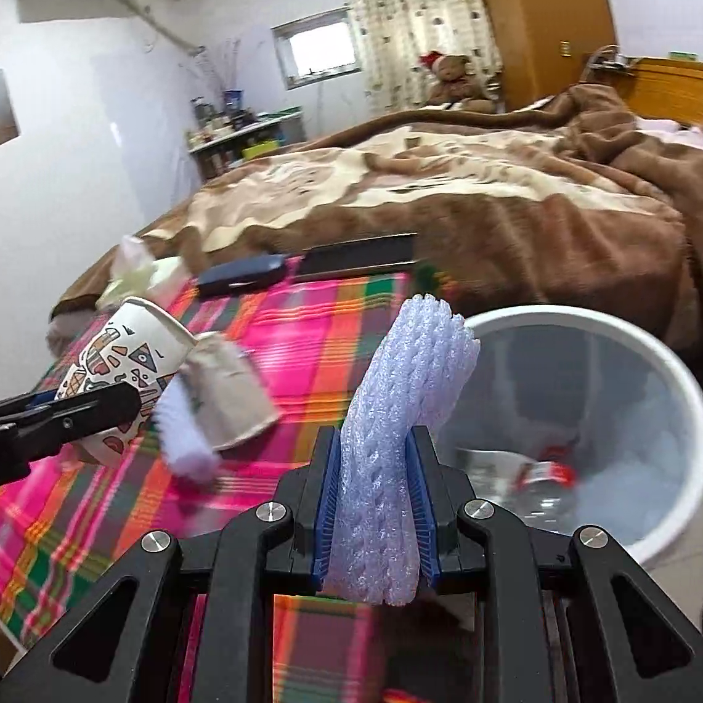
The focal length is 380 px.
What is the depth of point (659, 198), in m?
0.56
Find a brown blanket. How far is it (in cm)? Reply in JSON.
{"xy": [556, 204], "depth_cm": 59.6}
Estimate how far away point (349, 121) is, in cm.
241.1
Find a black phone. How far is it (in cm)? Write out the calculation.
Pixel: (374, 254)
Endpoints: (298, 266), (413, 250)
Apparent span = sqrt((413 - 298)**2 + (266 - 250)**2) = 116 px
True span ~ 15.1 cm
Distance = focal length * true span / apparent span = 380 * 15.1 / 116 = 49.5 cm
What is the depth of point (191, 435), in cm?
25.6
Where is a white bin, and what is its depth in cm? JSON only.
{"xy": [583, 379], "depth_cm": 32.0}
